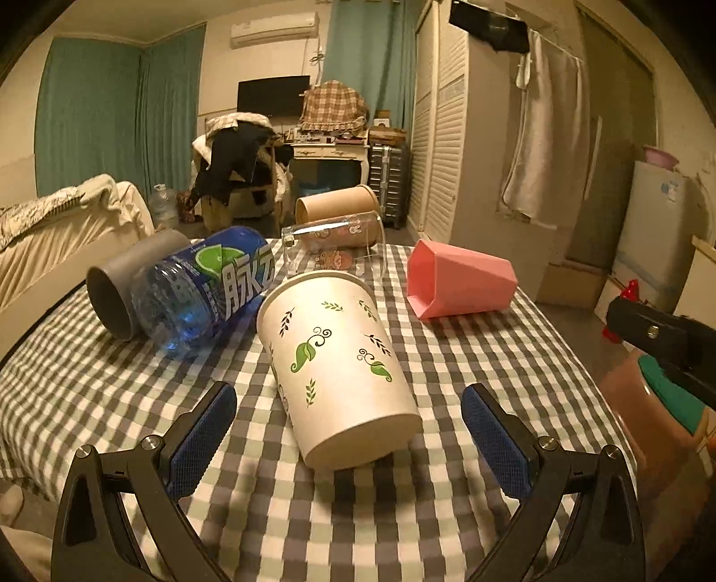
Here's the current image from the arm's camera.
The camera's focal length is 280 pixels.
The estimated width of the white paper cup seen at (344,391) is 54mm.
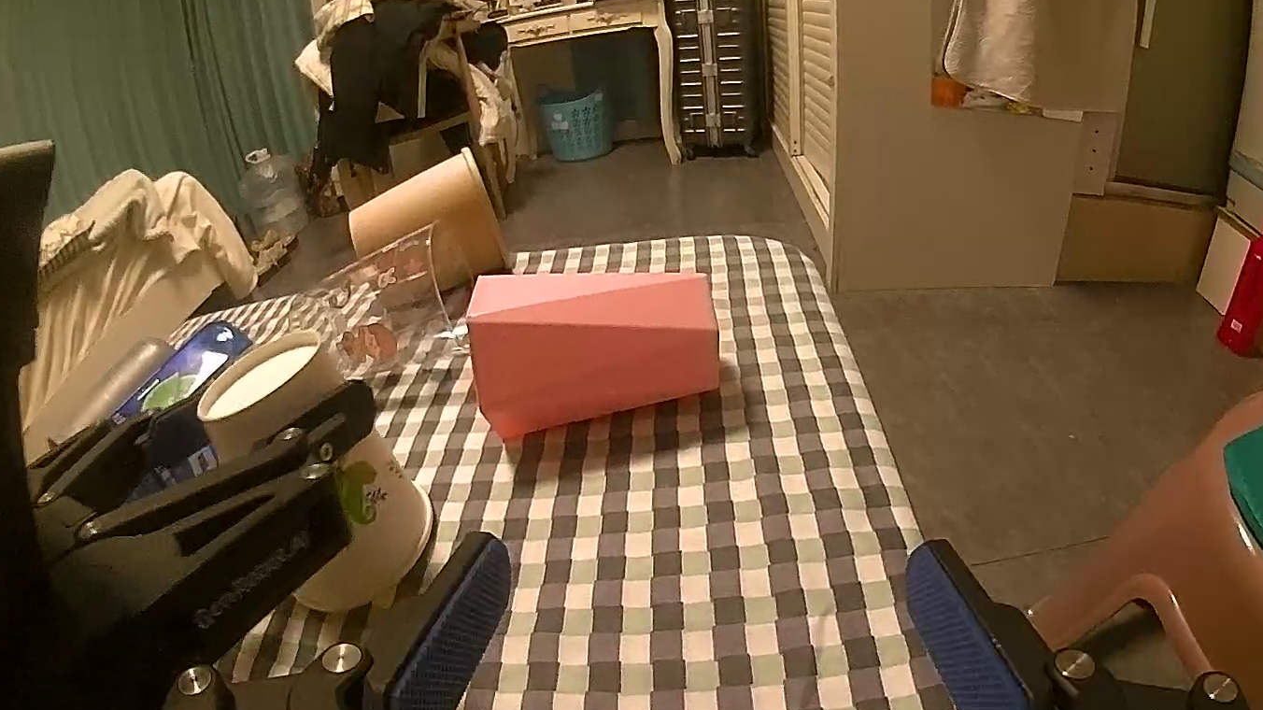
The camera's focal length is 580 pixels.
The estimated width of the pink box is 56mm.
